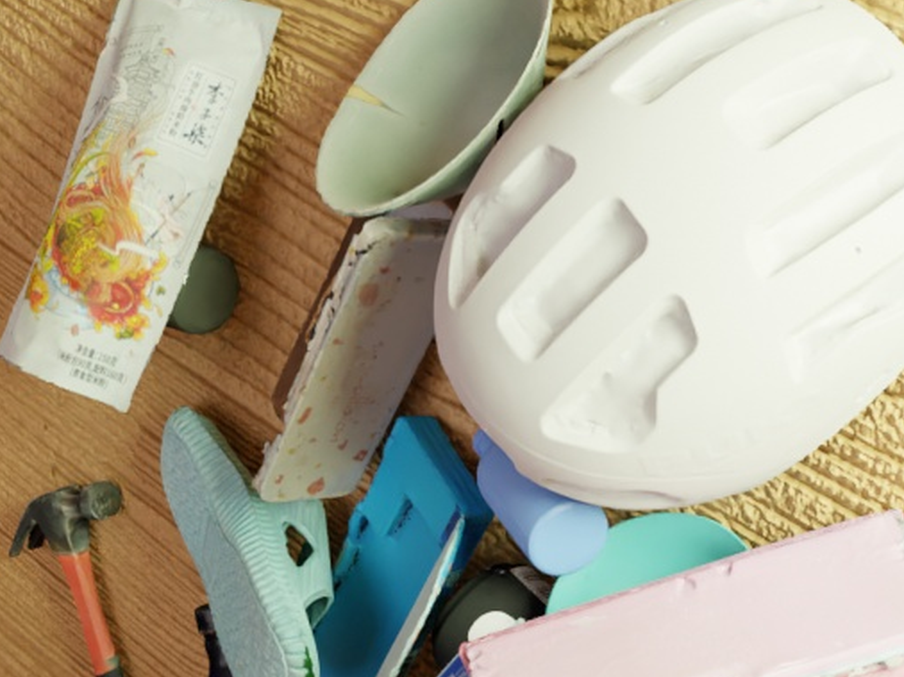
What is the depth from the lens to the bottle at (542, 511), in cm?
93.3
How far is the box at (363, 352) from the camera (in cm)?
99.1
